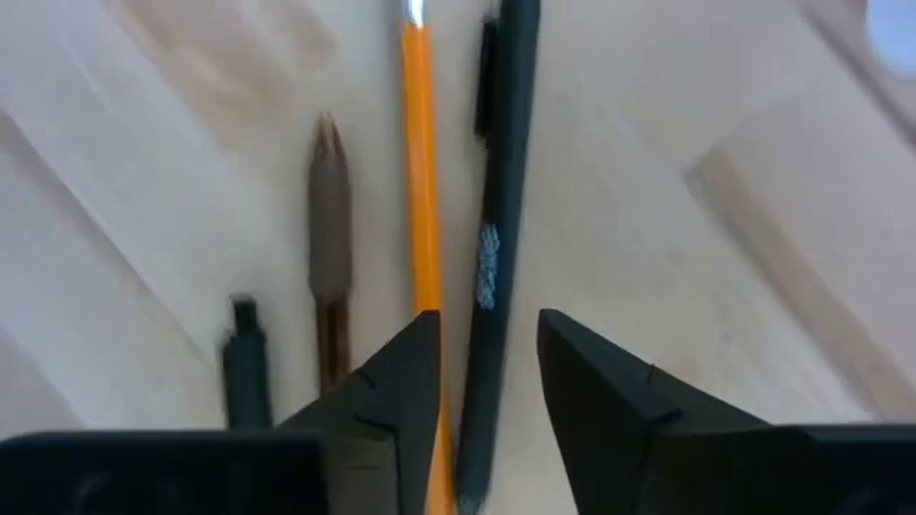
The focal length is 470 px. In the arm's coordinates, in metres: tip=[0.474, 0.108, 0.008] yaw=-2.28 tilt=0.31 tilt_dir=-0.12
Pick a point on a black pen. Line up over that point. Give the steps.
Black pen: pixel (491, 215)
Going straight down, the gripper lands at: (505, 326)
Gap right in the picture ~ -0.004 m
Gap up in the picture ~ 0.028 m
Picture right, in the arm's axes = (cos(yaw), sin(yaw)) = (cos(-2.28), sin(-2.28)) = (-0.651, -0.759)
Picture up, in the arm's axes = (-sin(yaw), cos(yaw)) = (0.759, -0.651)
Move = gap right * picture right + gap up * picture up = -0.004 * (-0.651, -0.759) + 0.028 * (0.759, -0.651) = (0.024, -0.015) m
Goal = tip + move = (0.474, 0.108) + (0.024, -0.015) = (0.498, 0.093) m
Length of the move = sqrt(0.024**2 + (-0.015)**2) = 0.028 m
Lined up already (within 0.02 m)? 0.028 >= 0.02, so no
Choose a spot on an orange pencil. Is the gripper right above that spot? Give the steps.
Orange pencil: pixel (415, 170)
Going straight down, the gripper lands at: (505, 326)
Gap right in the picture ~ -0.023 m
Gap up in the picture ~ 0.039 m
Picture right, in the arm's axes = (cos(yaw), sin(yaw)) = (cos(-2.28), sin(-2.28)) = (-0.651, -0.759)
Picture up, in the arm's axes = (-sin(yaw), cos(yaw)) = (0.759, -0.651)
Move = gap right * picture right + gap up * picture up = -0.023 * (-0.651, -0.759) + 0.039 * (0.759, -0.651) = (0.045, -0.008) m
Goal = tip + move = (0.474, 0.108) + (0.045, -0.008) = (0.519, 0.100) m
Length of the move = sqrt(0.045**2 + (-0.008)**2) = 0.046 m
Lined up (within 0.02 m)? 0.046 >= 0.02, so no
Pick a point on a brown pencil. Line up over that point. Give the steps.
Brown pencil: pixel (328, 228)
Going straight down, the gripper lands at: (505, 326)
Gap right in the picture ~ -0.046 m
Gap up in the picture ~ 0.025 m
Picture right, in the arm's axes = (cos(yaw), sin(yaw)) = (cos(-2.28), sin(-2.28)) = (-0.651, -0.759)
Picture up, in the arm's axes = (-sin(yaw), cos(yaw)) = (0.759, -0.651)
Move = gap right * picture right + gap up * picture up = -0.046 * (-0.651, -0.759) + 0.025 * (0.759, -0.651) = (0.049, 0.019) m
Goal = tip + move = (0.474, 0.108) + (0.049, 0.019) = (0.523, 0.127) m
Length of the move = sqrt(0.049**2 + 0.019**2) = 0.053 m
Lined up already (within 0.02 m)? 0.053 >= 0.02, so no
